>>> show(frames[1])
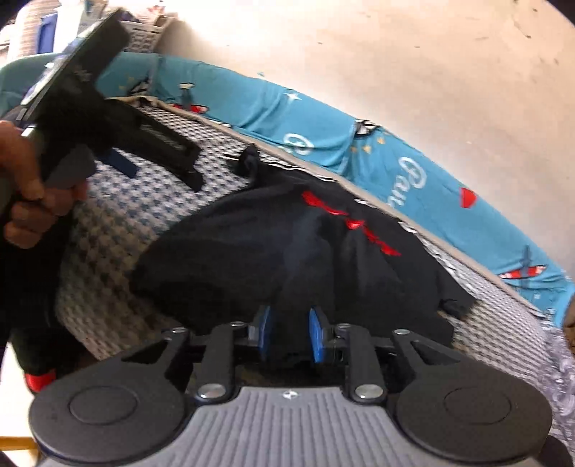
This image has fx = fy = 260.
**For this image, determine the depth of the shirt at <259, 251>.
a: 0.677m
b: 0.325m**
b: 0.325m

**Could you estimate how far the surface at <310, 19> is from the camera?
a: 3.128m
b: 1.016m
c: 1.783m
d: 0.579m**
d: 0.579m

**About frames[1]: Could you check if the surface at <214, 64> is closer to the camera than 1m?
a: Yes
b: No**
a: Yes

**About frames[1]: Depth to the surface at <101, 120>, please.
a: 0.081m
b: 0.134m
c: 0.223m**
b: 0.134m

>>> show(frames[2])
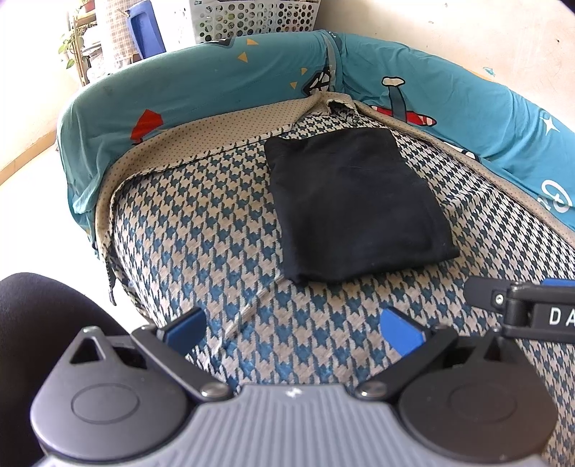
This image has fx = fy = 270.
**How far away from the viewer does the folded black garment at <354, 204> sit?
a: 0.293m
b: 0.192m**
a: 0.293m

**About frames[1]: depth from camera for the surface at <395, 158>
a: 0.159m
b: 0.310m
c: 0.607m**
c: 0.607m

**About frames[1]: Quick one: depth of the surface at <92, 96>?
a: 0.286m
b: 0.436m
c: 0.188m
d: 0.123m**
d: 0.123m

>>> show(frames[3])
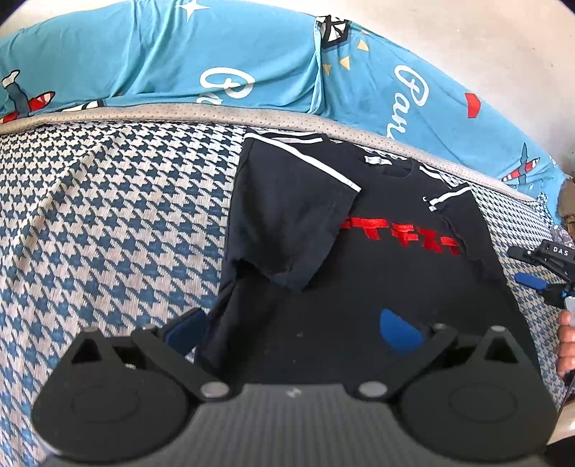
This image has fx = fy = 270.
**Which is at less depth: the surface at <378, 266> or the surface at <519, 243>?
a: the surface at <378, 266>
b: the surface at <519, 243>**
a: the surface at <378, 266>

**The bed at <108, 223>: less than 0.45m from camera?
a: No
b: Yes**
b: Yes

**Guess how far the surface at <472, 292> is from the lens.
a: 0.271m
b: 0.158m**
a: 0.271m

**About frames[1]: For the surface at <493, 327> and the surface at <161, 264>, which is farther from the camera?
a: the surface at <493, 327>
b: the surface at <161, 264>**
a: the surface at <493, 327>

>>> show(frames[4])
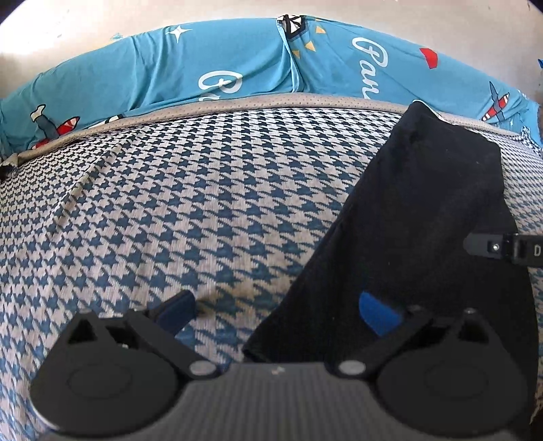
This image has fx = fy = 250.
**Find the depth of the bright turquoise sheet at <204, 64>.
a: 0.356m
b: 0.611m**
a: 0.356m

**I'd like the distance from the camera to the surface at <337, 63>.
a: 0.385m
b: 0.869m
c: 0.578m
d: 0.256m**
a: 0.385m

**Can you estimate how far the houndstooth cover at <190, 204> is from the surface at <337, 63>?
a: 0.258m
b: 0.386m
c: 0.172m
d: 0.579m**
b: 0.386m

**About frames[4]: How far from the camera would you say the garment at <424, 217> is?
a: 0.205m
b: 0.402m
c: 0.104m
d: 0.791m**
a: 0.205m

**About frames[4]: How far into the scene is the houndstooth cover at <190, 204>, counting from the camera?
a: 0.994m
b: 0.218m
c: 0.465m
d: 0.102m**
b: 0.218m

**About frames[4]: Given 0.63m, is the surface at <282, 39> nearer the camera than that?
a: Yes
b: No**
a: Yes

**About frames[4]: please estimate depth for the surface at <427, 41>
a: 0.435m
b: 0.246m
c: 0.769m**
a: 0.435m

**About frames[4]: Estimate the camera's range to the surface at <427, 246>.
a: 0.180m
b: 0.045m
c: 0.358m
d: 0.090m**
a: 0.180m

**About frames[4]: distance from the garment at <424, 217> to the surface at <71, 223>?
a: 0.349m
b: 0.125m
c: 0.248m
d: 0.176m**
a: 0.349m

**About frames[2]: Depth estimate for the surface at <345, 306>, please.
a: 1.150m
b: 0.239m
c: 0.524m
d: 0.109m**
b: 0.239m

